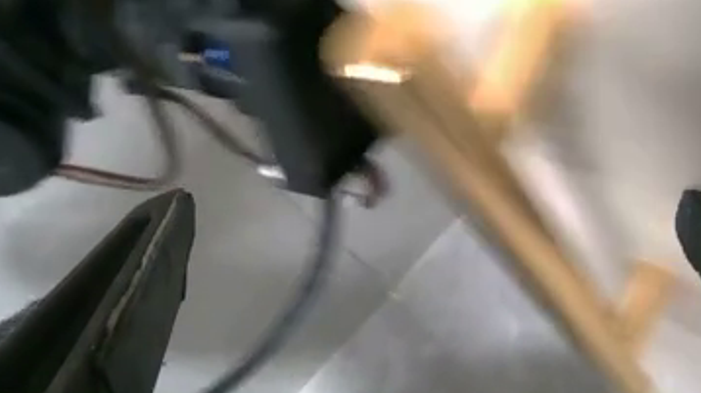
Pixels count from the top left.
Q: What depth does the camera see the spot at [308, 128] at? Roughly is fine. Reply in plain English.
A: Looks like 0.21 meters.
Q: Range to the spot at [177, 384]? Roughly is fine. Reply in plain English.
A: About 0.84 meters.
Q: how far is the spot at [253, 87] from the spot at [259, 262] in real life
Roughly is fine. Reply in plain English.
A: The distance is about 0.59 meters.
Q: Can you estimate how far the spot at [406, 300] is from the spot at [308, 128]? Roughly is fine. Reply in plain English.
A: My estimate is 0.73 meters.
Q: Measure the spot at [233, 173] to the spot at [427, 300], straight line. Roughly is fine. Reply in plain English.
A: Roughly 0.34 meters in a straight line.
